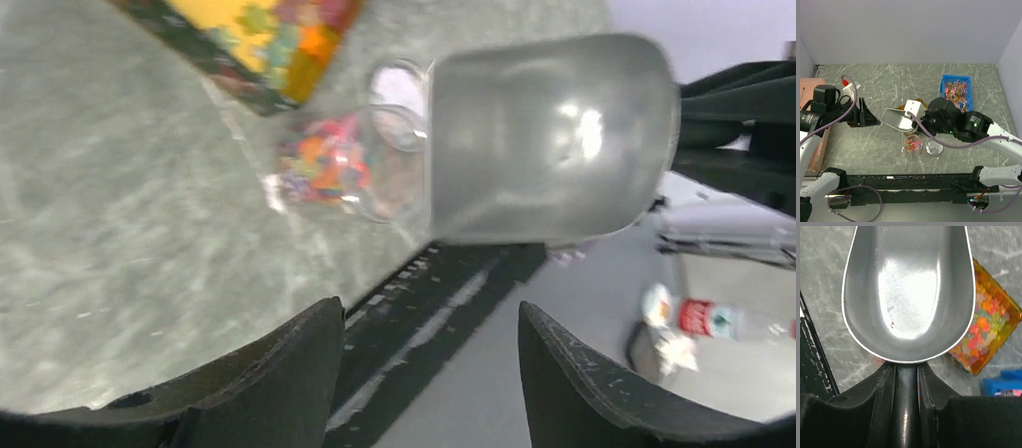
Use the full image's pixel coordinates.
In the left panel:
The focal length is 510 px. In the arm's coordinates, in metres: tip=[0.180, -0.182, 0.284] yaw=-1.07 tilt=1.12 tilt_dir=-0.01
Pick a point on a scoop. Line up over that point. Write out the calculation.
Scoop: pixel (551, 133)
Going straight down, the gripper lands at: (156, 277)
Gap right in the image ≈ 0.056 m
Gap up in the image ≈ 0.062 m
Image right, in the arm's axes = (cos(yaw), sin(yaw)) = (cos(-1.07), sin(-1.07)) = (0.480, -0.877)
Image up, in the arm's axes = (-sin(yaw), cos(yaw)) = (0.877, 0.480)
Move = gap right × image right + gap up × image up = 0.056 × (0.480, -0.877) + 0.062 × (0.877, 0.480) = (0.081, -0.019) m
New position = tip + move = (0.180, -0.182) + (0.081, -0.019) = (0.261, -0.201) m
Length of the move = √(0.081² + (-0.019)²) = 0.083 m
Already lined up (within 0.02 m)? 0.083 ≥ 0.02, so no
